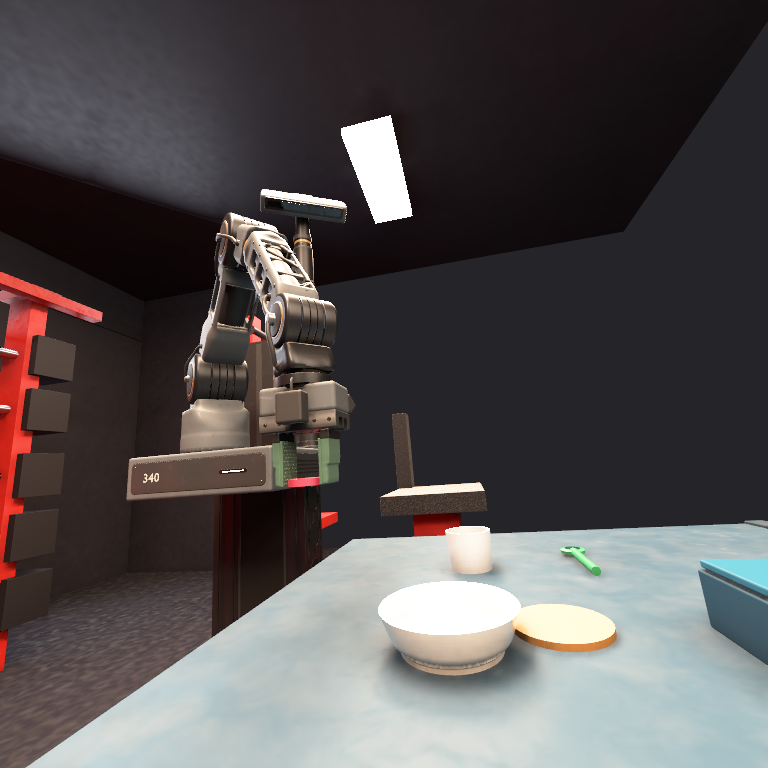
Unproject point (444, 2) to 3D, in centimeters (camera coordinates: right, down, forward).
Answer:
(31.3, -197.1, 194.2)

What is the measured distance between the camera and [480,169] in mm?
3083

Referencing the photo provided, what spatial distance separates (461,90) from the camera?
7.912 feet

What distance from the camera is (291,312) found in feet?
1.439

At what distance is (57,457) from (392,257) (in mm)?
3464

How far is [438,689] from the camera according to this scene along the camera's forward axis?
10.74 inches

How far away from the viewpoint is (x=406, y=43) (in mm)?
2118

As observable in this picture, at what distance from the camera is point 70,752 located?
9.33 inches

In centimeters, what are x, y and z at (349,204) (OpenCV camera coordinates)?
(-31.0, -161.0, 337.3)

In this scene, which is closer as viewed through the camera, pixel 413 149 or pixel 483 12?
pixel 483 12

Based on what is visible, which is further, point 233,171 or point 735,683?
point 233,171

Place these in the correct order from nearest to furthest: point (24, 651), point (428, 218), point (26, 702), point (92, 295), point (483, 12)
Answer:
point (26, 702) → point (483, 12) → point (24, 651) → point (428, 218) → point (92, 295)

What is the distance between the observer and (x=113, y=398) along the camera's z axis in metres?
4.267

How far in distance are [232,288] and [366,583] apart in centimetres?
57.7

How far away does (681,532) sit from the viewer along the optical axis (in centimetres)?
69.3

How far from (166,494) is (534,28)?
2873 millimetres

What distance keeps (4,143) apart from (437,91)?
2911 millimetres

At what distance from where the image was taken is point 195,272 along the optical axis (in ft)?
14.044

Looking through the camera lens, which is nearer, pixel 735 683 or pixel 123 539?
pixel 735 683

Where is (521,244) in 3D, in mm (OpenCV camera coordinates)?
(1546, -1568, 4226)

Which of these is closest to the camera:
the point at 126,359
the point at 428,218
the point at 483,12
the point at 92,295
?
the point at 483,12

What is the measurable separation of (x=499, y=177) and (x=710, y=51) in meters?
1.378

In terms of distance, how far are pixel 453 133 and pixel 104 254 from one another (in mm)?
3554
